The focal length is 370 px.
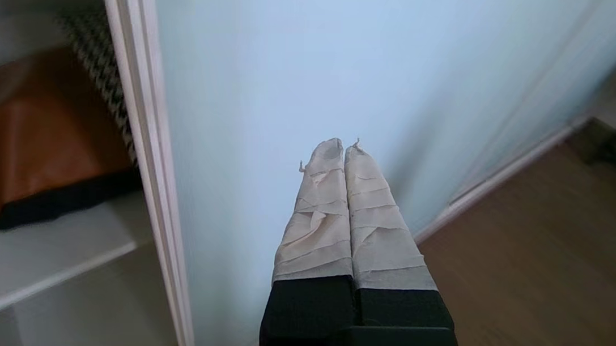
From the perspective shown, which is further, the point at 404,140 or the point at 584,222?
the point at 584,222

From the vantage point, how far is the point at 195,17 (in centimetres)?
26.8

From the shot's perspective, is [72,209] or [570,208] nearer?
[72,209]

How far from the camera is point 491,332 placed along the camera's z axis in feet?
3.74

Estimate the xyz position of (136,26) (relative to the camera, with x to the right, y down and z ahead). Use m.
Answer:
(-0.116, -0.099, 0.247)

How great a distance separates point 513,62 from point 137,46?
0.69 metres

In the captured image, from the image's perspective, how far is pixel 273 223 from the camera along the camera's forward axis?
54.1 cm

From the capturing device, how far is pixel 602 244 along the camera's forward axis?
1422mm

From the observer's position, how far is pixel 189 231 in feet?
1.42

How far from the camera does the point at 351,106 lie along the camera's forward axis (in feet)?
1.51

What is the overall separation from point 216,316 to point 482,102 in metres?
0.65

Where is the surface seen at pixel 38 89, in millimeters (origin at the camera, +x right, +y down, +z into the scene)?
(-359, -111, 485)

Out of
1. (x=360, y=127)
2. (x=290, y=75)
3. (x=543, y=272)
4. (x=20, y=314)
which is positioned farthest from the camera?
(x=543, y=272)

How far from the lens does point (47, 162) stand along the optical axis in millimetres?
442

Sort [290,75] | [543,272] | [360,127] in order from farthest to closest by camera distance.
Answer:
[543,272], [360,127], [290,75]

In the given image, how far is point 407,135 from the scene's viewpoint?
2.013 ft

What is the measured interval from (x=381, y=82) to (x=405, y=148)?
210mm

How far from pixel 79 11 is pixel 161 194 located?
21.43 inches

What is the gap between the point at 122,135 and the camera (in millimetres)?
492

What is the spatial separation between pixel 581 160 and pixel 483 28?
1592 millimetres

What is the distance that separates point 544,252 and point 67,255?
1.50 metres

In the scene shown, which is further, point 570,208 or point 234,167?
point 570,208

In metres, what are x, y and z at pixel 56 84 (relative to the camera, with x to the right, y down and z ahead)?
(-0.343, -0.122, 0.497)
